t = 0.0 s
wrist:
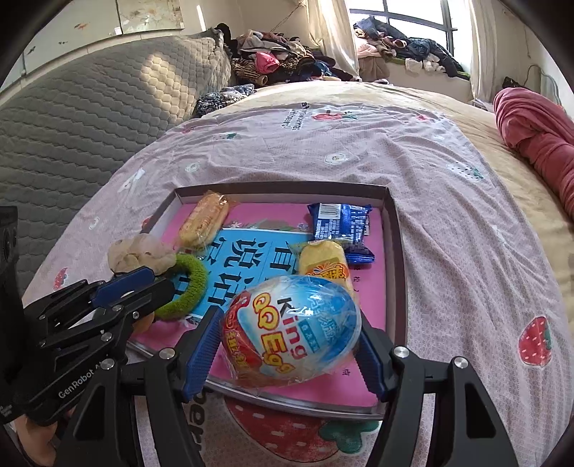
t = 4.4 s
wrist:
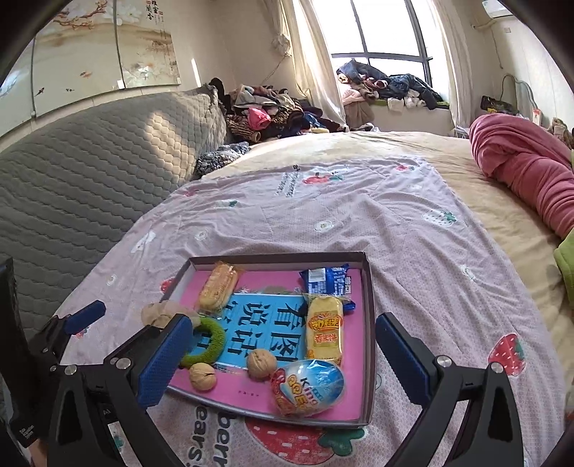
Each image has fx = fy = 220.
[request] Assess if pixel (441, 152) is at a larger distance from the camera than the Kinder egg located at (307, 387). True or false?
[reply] True.
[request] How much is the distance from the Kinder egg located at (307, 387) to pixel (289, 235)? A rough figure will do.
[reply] About 294 mm.
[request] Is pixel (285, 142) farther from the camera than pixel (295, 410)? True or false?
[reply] True.
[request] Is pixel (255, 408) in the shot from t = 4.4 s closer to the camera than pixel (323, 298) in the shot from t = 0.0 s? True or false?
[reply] False.
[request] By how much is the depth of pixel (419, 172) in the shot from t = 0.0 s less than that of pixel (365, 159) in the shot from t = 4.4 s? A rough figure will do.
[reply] 426 mm.
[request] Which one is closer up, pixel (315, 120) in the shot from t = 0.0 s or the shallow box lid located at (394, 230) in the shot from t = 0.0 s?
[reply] The shallow box lid located at (394, 230) in the shot from t = 0.0 s.
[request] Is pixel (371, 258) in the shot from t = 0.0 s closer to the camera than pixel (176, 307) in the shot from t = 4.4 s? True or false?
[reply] True.
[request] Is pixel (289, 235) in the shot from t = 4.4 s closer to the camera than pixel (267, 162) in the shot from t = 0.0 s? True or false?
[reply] False.
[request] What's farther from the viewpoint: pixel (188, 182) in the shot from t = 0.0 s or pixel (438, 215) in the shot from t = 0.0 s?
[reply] Pixel (188, 182) in the shot from t = 0.0 s.
